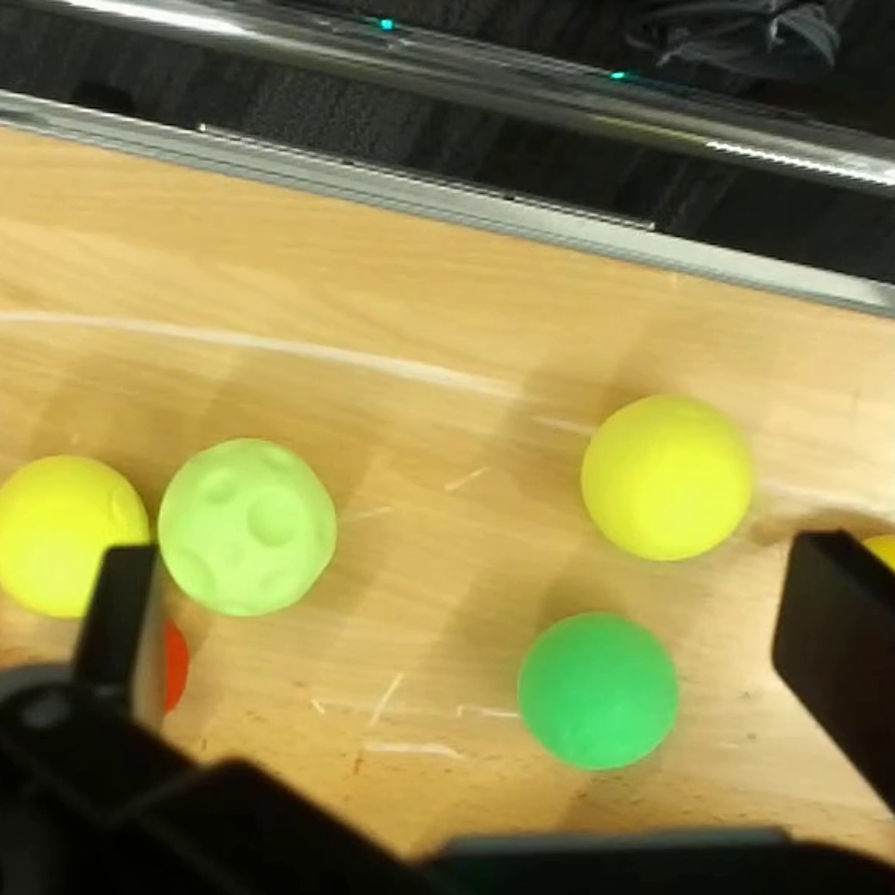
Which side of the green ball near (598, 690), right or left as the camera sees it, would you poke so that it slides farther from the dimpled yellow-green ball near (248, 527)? left
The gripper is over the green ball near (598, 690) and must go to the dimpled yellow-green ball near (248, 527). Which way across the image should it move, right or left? left
